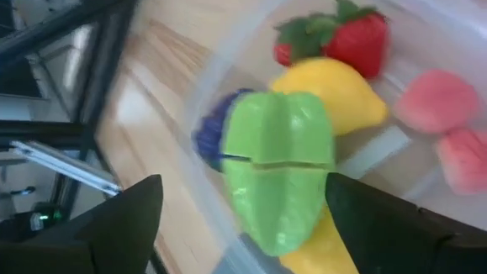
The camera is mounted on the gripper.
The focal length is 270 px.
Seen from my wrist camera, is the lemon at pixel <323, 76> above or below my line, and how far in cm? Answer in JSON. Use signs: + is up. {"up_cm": 3.5}
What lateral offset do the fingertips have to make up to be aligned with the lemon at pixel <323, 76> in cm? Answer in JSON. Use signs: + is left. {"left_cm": -4.3}
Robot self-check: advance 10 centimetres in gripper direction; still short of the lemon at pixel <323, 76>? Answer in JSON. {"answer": false}
